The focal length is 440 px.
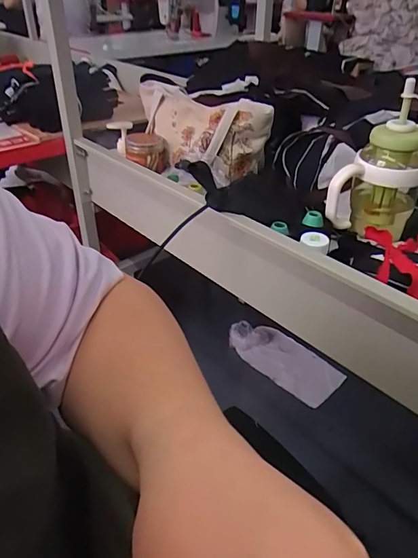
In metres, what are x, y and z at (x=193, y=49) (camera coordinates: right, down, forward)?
(-0.083, -1.244, 2.379)

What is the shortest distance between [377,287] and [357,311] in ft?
0.193

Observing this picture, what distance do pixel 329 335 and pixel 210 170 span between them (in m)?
0.354

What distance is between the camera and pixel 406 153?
63.9 centimetres

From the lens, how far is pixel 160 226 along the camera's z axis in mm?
804

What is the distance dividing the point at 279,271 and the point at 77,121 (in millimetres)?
544

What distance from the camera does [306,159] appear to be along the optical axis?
0.836 meters

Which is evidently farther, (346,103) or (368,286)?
(346,103)

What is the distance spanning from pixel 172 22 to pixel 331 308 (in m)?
1.988

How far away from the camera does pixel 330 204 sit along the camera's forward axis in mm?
721

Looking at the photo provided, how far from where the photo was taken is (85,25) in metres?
2.505

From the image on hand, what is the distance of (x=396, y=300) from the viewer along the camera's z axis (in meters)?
0.487

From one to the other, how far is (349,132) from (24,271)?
0.750 meters

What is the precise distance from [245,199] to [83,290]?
0.414 metres

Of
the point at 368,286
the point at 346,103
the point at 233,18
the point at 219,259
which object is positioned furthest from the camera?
the point at 233,18

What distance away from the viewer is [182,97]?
82.2 cm

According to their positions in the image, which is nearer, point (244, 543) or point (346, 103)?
point (244, 543)

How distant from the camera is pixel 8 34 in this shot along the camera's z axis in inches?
82.46

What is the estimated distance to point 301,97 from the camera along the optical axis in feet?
3.354

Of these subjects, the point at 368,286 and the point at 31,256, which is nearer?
the point at 31,256

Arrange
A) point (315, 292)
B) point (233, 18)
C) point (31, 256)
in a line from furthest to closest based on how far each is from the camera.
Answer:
point (233, 18), point (315, 292), point (31, 256)

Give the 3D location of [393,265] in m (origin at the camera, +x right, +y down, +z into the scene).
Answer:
(0.257, -0.019, 0.612)

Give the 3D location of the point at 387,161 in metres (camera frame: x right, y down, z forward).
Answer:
(0.266, -0.175, 0.653)
